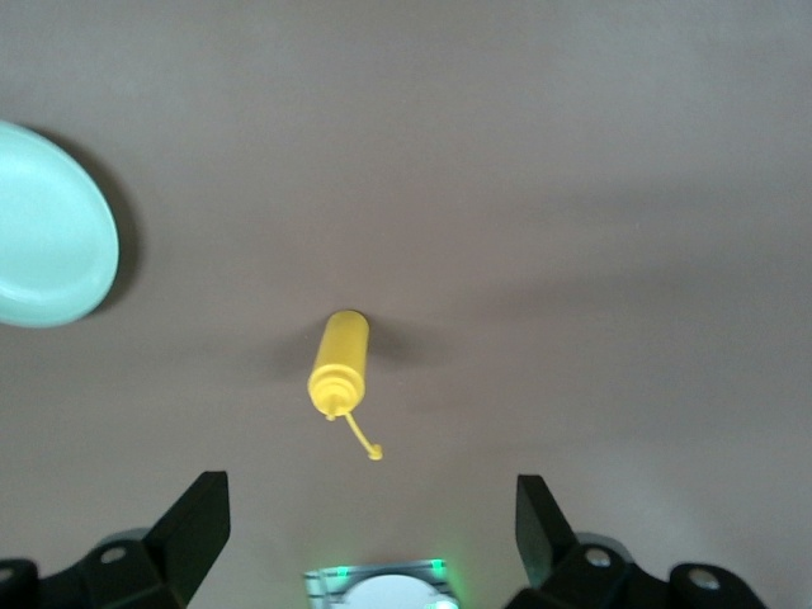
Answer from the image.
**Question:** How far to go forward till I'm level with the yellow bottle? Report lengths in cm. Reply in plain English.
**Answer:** The yellow bottle lies ahead of the gripper tips, along the gripper axis, by 24.6 centimetres.

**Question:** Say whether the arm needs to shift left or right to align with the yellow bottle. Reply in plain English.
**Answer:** To bring the tool in line with the yellow bottle, nudge it left.

